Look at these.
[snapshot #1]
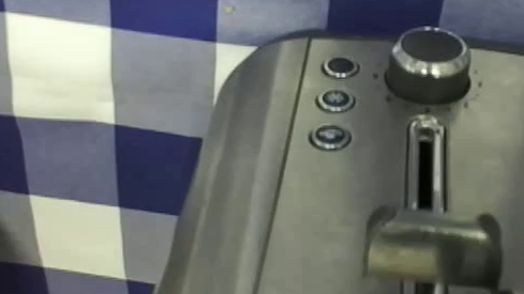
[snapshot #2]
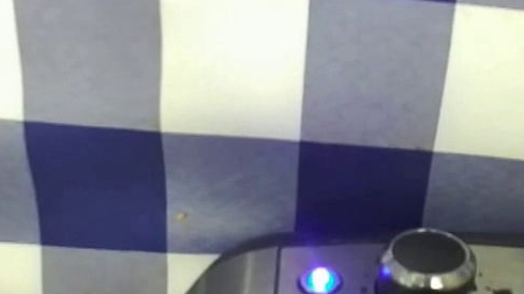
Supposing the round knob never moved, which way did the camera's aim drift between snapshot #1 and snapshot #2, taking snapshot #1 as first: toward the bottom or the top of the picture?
The top
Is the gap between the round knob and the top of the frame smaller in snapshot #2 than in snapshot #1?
No
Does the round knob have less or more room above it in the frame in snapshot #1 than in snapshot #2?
Less
